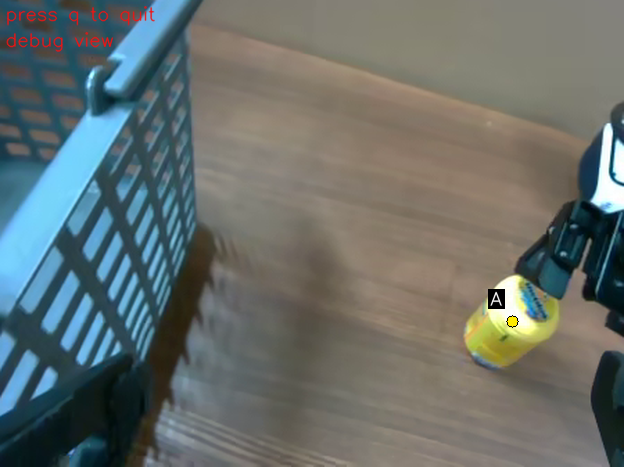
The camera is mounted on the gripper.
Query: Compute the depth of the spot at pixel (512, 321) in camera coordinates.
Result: 361 millimetres
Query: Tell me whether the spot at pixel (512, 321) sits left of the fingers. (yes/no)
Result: no
